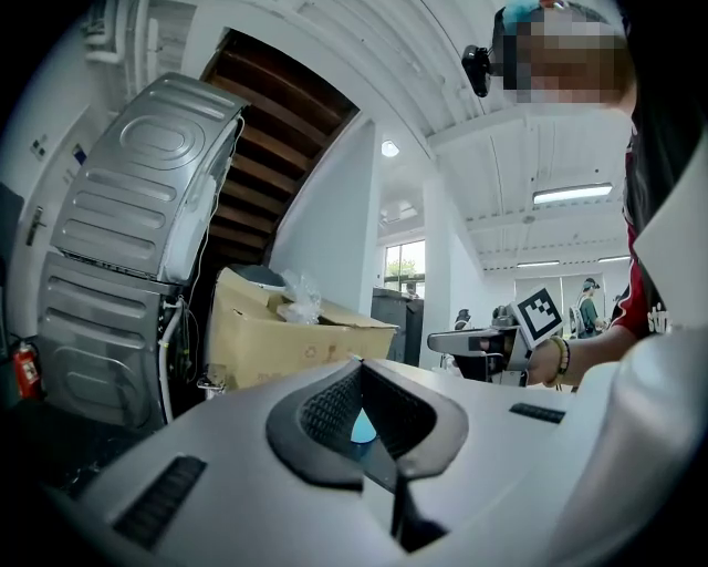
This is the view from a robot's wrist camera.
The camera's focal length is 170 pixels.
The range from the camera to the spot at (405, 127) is 4ft.
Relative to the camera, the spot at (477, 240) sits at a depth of 11ft.
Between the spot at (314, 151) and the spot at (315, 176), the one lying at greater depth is the spot at (315, 176).
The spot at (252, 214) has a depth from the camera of 5ft.
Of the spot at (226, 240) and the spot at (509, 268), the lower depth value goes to the spot at (226, 240).
